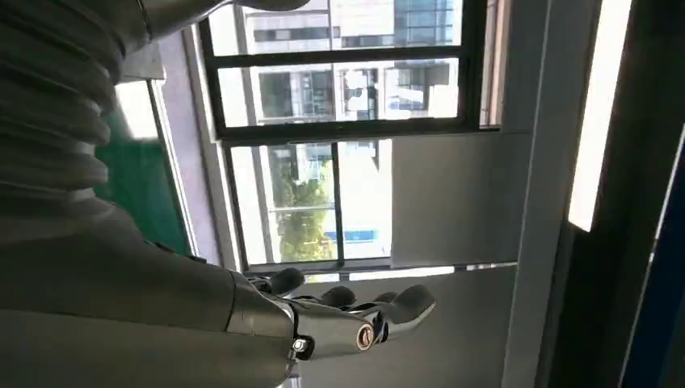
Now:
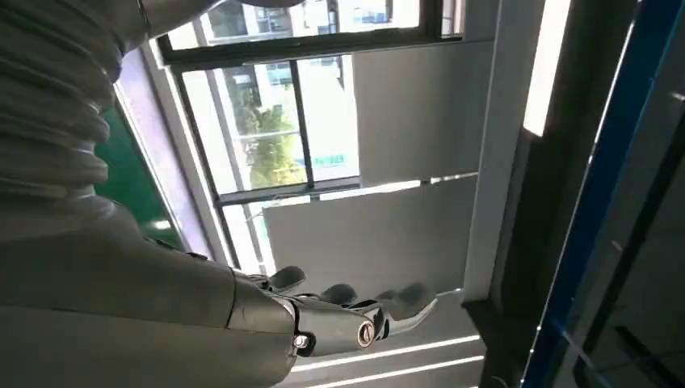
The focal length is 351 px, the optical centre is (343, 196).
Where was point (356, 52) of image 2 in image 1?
[394, 137]
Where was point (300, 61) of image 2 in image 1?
[340, 143]
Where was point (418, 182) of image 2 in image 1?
[451, 268]
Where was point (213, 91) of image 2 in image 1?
[256, 164]
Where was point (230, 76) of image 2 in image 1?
[273, 150]
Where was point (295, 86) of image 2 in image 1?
[333, 164]
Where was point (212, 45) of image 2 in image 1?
[260, 124]
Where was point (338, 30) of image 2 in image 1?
[376, 115]
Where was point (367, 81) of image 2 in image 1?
[404, 164]
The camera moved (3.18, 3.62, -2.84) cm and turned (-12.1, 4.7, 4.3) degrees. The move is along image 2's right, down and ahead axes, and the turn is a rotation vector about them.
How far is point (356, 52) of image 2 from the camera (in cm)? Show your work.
Match in image 1: (394, 137)
Lens distortion: small
Without the rotation = (394, 137) rotated by (12.1, -4.7, -4.3) degrees = (359, 55)
Disparity in x = 359 - 356 = 3 px, too small to triangulate
Estimated depth ≈ 306.7 cm
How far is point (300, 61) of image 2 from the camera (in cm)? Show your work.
Match in image 1: (340, 143)
Lens distortion: small
Without the rotation = (340, 143) rotated by (12.1, -4.7, -4.3) degrees = (303, 65)
Disparity in y = 65 - 61 = 4 px, too small to triangulate
Estimated depth ≈ 314.1 cm
